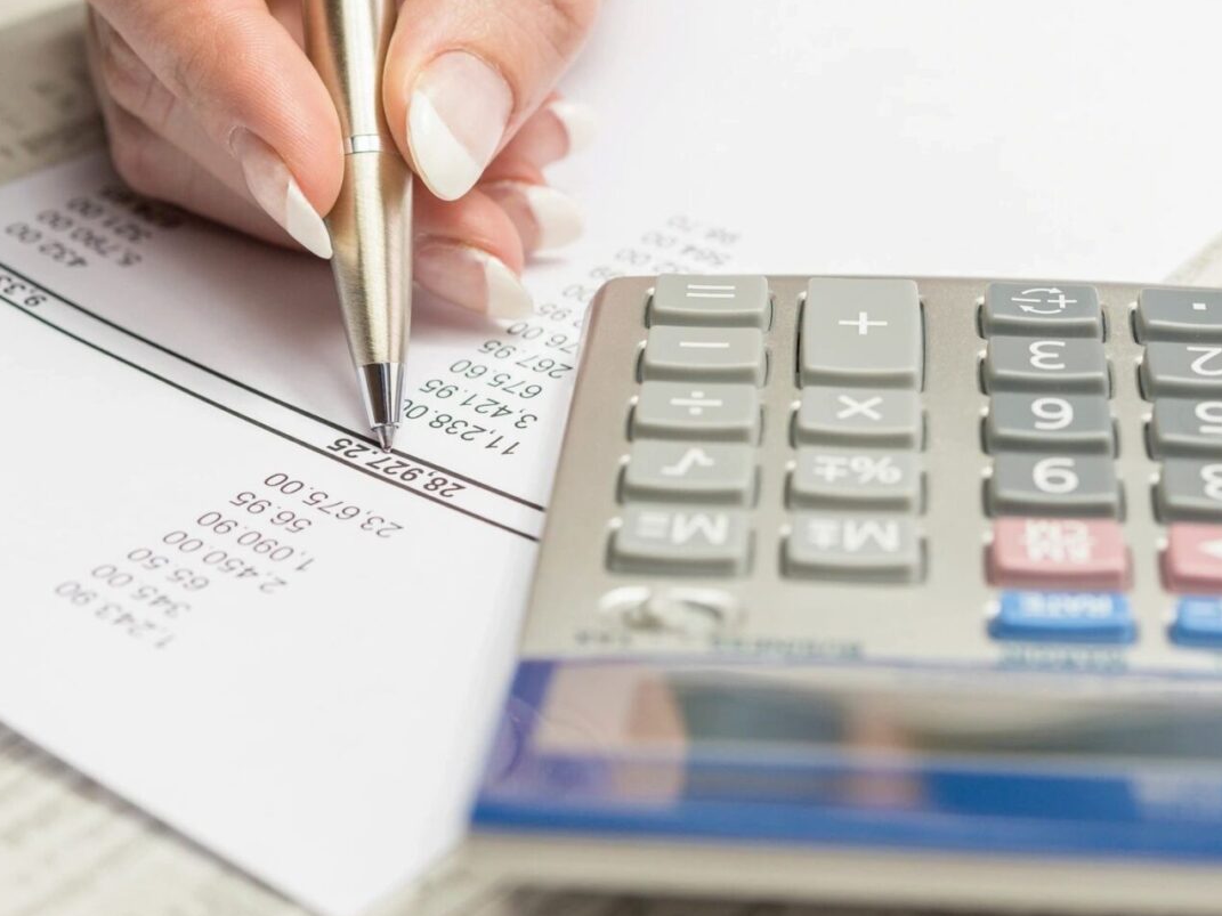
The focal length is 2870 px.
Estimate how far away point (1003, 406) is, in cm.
31.8
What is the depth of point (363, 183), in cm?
35.3
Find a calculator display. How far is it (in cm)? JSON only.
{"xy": [1078, 729], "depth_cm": 28.2}
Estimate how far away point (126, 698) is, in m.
0.308
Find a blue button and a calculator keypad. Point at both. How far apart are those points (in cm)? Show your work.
Blue button: at (1063, 617), depth ≈ 29.1 cm
Calculator keypad: at (1058, 460), depth ≈ 31.1 cm
Gap across the image ≈ 1.5 cm
Depth gap = 31.1 − 29.1 = 2.0 cm
Straight-line distance = √(gap across the image² + depth gap²) = √(1.5² + 2.0²) = 2.5 cm
